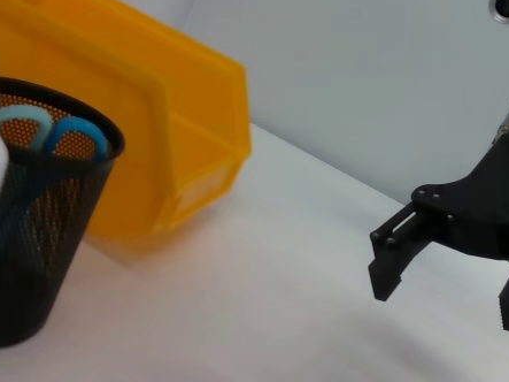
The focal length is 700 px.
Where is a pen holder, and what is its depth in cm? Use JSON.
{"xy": [21, 257], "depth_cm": 32.4}
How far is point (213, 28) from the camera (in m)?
0.88
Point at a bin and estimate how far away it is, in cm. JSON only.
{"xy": [148, 129], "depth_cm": 42.9}
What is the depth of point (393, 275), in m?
0.38
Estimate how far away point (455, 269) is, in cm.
70.6
